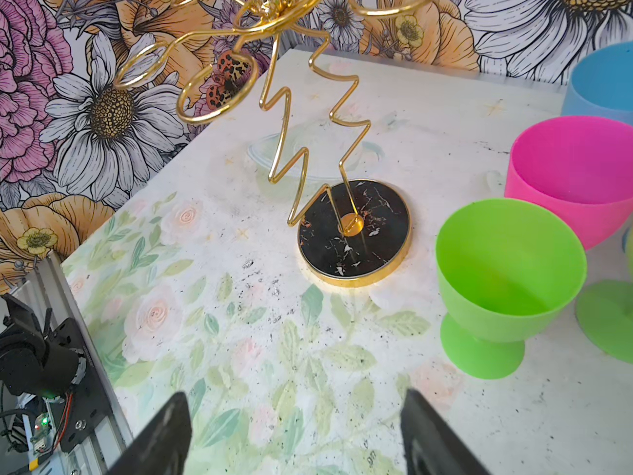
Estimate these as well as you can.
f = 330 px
Operator: The green bowl located at (510, 254) vs. the pink bowl located at (584, 164) — which is nearer the gripper?
Robot: the green bowl
